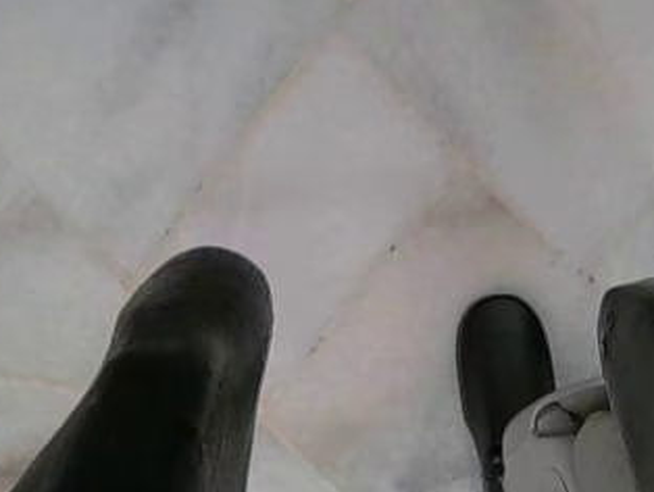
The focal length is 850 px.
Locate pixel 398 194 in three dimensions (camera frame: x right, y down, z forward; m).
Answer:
(0.055, -0.037, 0.631)

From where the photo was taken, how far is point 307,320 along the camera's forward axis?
63.5cm

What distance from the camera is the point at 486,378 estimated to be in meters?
0.597

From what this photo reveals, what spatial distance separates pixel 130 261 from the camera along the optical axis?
653 mm

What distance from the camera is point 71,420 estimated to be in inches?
2.69

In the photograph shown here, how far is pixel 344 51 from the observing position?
2.094ft

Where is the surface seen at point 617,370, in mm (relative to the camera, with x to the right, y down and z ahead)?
(34, 15, 95)

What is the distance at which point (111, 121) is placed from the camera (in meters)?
0.657

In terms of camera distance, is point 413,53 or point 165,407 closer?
point 165,407

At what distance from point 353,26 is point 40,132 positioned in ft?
0.835

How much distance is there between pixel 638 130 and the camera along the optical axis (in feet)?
2.013

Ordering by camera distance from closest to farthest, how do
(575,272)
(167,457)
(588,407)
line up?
(167,457) → (588,407) → (575,272)

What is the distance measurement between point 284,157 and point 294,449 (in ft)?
0.724

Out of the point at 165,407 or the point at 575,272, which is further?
the point at 575,272

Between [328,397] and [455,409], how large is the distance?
0.314 feet

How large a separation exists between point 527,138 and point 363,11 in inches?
6.19

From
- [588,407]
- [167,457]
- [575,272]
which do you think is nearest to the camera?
[167,457]

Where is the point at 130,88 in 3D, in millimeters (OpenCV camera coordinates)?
(-150, -120, 656)

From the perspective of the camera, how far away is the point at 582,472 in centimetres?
28.6

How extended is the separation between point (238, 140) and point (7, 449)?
0.974 feet

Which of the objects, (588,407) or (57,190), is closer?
(588,407)

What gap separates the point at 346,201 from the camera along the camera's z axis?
24.99 inches

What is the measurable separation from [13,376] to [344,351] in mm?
257
